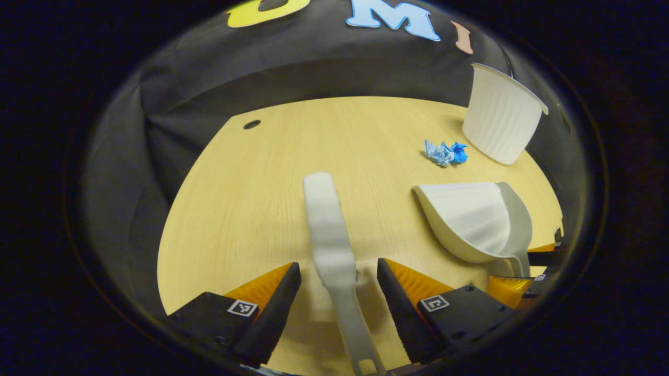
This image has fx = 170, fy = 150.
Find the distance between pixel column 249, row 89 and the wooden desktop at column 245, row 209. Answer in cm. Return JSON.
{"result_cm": 46.8}
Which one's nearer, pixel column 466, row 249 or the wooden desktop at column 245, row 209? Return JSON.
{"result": "pixel column 466, row 249"}
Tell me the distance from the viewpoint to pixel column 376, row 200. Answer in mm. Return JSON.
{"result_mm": 235}
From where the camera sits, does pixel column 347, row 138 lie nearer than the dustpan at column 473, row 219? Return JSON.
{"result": false}
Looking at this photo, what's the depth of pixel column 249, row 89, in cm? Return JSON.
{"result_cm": 40.3}
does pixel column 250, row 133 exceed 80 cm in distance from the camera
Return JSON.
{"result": false}
